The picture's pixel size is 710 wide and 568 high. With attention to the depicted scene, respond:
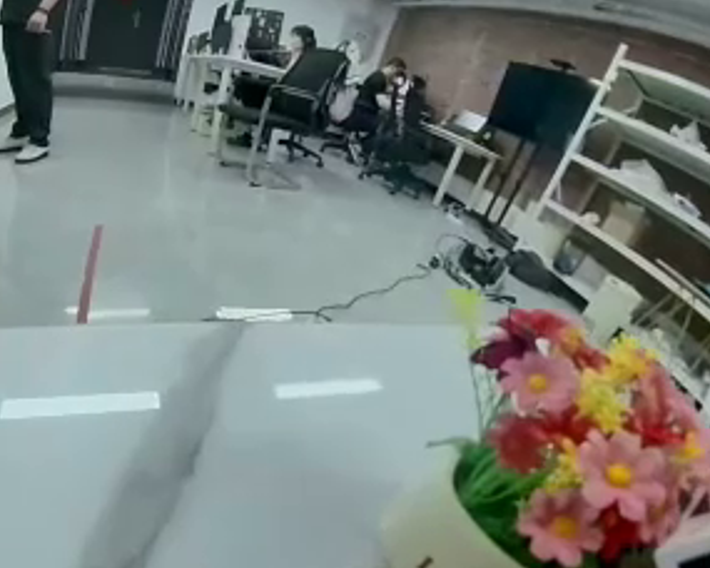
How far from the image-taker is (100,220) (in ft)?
4.757

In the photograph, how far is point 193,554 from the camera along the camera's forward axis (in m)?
0.171

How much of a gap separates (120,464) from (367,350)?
0.280 m

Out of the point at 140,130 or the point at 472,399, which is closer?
the point at 472,399

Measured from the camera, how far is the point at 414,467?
0.292 m

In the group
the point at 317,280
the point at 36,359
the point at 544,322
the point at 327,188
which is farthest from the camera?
the point at 327,188

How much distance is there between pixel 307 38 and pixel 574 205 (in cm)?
275.1

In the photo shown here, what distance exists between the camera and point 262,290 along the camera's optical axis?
52.92 inches

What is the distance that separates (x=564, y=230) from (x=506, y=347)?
3451 mm

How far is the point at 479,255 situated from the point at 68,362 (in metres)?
2.322

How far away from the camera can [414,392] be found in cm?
38.5

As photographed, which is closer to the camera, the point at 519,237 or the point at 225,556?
the point at 225,556

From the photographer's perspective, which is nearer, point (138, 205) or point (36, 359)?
point (36, 359)

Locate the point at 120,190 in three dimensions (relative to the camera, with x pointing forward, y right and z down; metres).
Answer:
(1.793, -1.172, -0.524)

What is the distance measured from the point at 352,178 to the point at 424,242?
1446mm

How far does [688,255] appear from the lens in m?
2.333

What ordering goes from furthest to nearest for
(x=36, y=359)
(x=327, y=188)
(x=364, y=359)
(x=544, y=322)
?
(x=327, y=188) > (x=364, y=359) > (x=36, y=359) > (x=544, y=322)

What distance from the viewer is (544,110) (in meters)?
3.296

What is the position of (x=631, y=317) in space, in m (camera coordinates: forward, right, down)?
(2.412, 2.016, 0.147)

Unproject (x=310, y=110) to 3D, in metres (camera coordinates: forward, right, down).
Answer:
(2.459, -0.285, -1.133)

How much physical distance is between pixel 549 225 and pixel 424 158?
1.427 m

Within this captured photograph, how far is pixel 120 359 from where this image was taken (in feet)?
0.946

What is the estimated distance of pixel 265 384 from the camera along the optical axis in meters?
0.321
